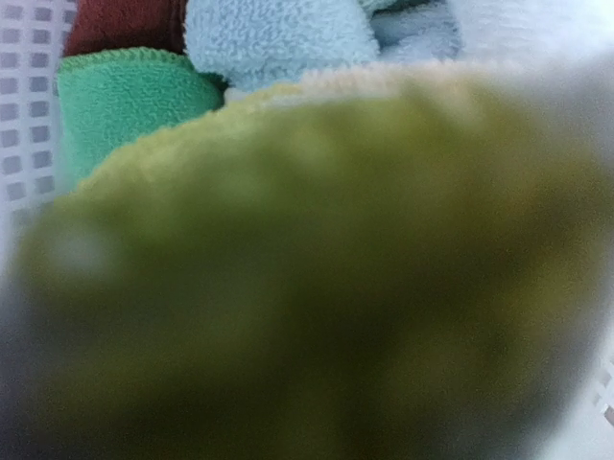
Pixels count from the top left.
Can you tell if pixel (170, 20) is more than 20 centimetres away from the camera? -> Nope.
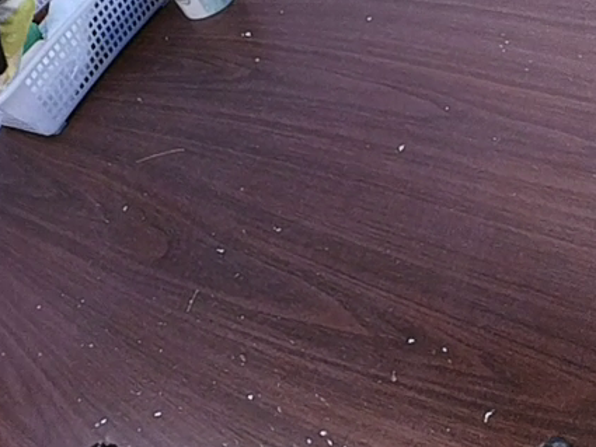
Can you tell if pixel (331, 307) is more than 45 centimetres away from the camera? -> Nope.
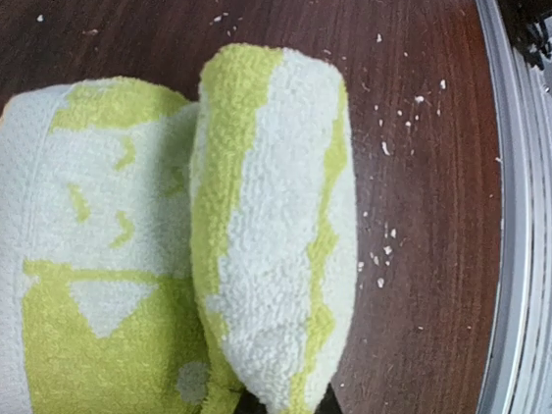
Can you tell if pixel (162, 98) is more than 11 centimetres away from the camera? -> Nope.
